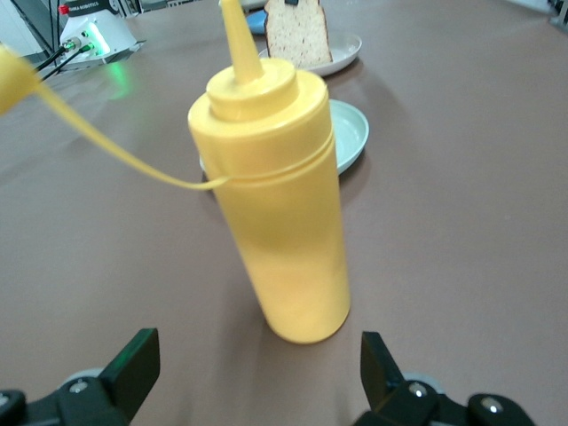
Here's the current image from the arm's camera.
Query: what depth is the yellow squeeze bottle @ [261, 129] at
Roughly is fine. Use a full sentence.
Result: The yellow squeeze bottle @ [261, 129] has a depth from the camera of 13 cm.
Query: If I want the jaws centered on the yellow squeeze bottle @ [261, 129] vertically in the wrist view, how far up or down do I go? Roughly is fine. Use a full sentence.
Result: According to the wrist camera, the yellow squeeze bottle @ [261, 129] sits relative to the claw's center line at 9 cm up.
